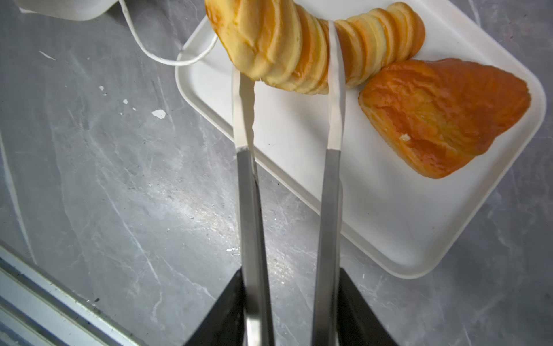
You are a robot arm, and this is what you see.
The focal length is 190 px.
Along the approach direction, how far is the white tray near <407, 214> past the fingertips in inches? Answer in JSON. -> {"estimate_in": 3.6}
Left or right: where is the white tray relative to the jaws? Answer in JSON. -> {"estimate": "right"}
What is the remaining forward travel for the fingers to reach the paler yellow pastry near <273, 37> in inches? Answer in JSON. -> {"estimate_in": 2.2}
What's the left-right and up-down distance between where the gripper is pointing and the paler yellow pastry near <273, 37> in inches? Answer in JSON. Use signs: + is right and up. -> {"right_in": -0.3, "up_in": 3.9}
